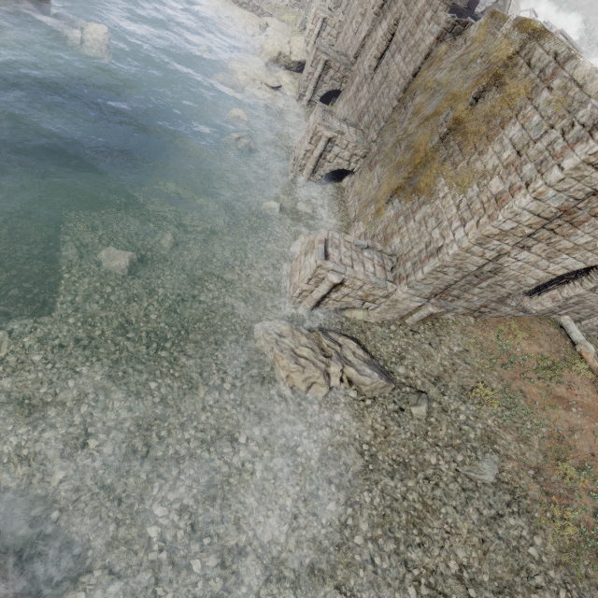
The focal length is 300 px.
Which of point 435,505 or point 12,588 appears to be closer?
point 12,588

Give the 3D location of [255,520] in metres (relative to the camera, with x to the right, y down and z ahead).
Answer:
(-1.17, 5.98, 8.05)

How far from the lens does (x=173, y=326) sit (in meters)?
10.6

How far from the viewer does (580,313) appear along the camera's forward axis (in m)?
13.0

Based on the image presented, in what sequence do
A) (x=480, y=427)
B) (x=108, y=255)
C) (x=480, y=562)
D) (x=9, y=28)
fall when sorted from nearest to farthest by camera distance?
(x=480, y=562) < (x=480, y=427) < (x=108, y=255) < (x=9, y=28)

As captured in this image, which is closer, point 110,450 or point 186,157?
point 110,450

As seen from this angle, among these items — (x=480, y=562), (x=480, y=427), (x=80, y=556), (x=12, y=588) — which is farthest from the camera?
(x=480, y=427)

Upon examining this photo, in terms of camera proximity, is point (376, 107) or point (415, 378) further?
point (376, 107)

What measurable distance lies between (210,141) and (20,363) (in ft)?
49.2

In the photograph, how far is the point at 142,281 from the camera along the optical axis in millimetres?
11086

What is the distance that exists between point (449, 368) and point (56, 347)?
13564mm

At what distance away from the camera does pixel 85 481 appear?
7461 mm

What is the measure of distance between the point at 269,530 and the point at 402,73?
62.9ft

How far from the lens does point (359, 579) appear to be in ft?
26.0

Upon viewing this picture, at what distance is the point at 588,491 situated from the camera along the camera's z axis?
9555mm

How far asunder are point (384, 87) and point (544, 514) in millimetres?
19946

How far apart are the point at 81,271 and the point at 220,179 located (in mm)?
8675

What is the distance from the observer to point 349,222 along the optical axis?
637 inches

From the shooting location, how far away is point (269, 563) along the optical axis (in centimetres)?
762

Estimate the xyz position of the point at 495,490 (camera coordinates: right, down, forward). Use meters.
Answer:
(6.31, 6.13, 9.59)

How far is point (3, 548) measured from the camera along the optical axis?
631 cm

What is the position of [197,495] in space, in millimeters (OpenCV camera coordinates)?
(-2718, 5273, 8016)

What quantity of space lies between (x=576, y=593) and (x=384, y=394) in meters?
7.21
